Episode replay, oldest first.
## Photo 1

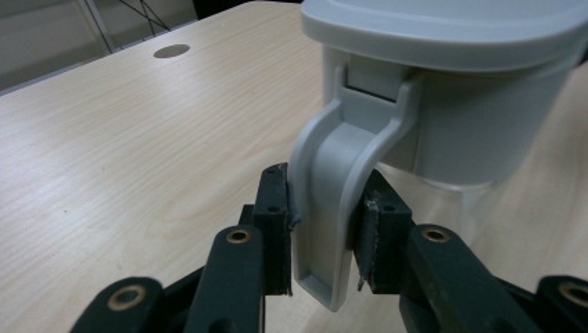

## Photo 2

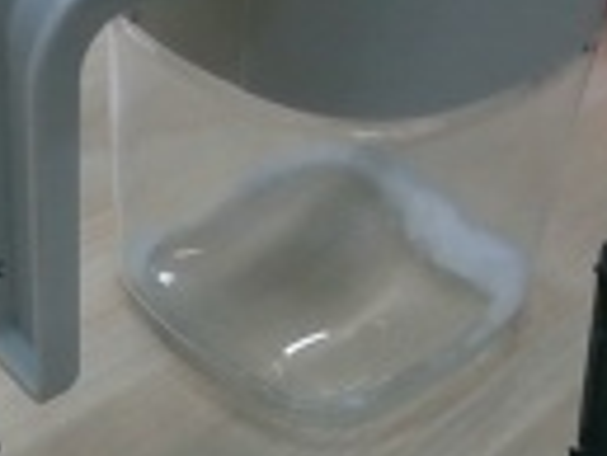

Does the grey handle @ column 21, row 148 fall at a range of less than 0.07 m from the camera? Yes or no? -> no
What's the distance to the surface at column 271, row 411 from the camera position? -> 0.19 m
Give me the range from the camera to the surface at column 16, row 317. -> 0.16 m
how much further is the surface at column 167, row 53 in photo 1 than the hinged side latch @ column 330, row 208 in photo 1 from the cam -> 0.32 m
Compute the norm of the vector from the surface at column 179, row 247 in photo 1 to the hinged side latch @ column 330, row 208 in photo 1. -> 0.12 m
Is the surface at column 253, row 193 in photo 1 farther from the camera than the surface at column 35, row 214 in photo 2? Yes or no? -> yes
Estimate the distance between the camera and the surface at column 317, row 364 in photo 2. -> 0.19 m
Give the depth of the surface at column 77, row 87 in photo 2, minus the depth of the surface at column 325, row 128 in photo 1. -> 0.04 m
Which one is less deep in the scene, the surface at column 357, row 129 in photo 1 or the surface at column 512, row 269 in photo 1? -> the surface at column 357, row 129 in photo 1
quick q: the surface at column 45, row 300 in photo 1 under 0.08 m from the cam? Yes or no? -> no
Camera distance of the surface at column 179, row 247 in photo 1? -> 0.17 m
